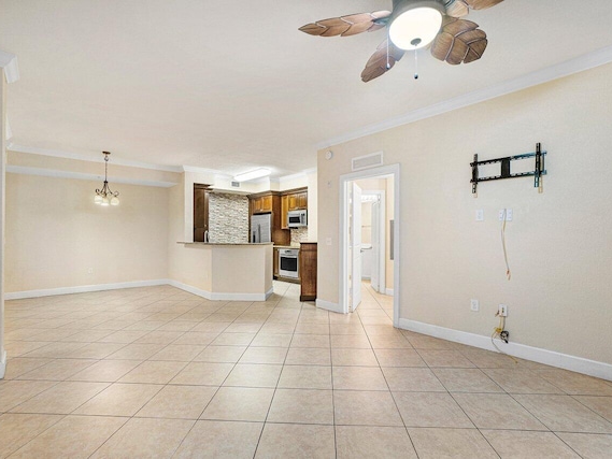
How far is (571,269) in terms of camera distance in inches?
98.2

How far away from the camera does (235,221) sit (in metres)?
8.13

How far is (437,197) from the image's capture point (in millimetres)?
3373

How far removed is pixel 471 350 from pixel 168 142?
5.14 metres

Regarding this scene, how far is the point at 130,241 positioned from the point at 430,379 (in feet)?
21.8

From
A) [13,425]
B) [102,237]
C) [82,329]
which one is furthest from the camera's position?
[102,237]

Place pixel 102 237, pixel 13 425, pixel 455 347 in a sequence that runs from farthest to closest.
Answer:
pixel 102 237 → pixel 455 347 → pixel 13 425

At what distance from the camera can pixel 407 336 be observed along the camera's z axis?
3409mm

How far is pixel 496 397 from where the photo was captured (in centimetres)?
213

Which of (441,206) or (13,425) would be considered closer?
(13,425)

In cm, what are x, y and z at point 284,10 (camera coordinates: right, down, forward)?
(-14, -149, 194)

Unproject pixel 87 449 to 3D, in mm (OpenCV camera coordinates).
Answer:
(-1235, 1249, 1660)

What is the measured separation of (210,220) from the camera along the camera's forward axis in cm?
763

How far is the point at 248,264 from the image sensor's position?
535 centimetres

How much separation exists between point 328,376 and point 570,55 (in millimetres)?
3436

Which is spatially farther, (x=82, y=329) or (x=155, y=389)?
(x=82, y=329)

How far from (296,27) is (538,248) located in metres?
2.89

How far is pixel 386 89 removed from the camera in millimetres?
2972

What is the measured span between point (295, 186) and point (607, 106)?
5.92 meters

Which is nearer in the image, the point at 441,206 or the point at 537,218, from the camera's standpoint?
the point at 537,218

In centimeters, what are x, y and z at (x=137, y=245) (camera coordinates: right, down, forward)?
(-388, 37, 671)

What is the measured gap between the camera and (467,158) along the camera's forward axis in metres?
3.14

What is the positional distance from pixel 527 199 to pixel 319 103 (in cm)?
238
